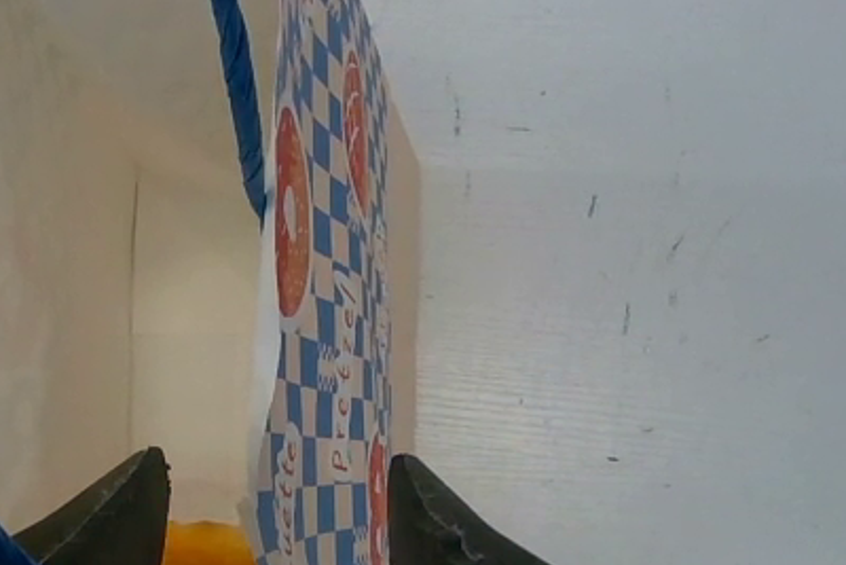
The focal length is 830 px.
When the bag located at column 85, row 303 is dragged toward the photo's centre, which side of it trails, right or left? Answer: left
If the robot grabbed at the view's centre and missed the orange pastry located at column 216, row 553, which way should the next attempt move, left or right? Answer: left
